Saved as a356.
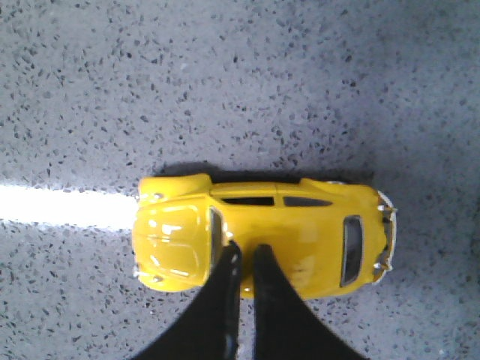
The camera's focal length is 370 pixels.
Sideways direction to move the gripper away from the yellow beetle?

left

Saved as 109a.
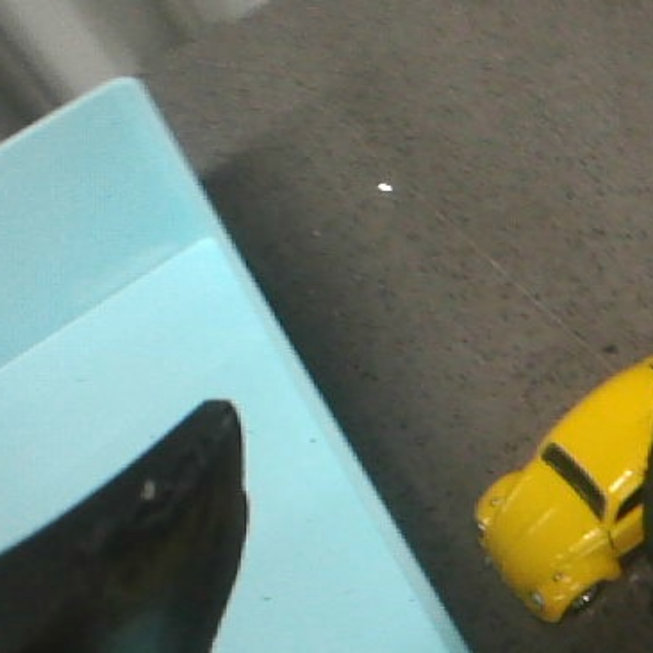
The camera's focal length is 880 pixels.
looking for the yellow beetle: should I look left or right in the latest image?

right

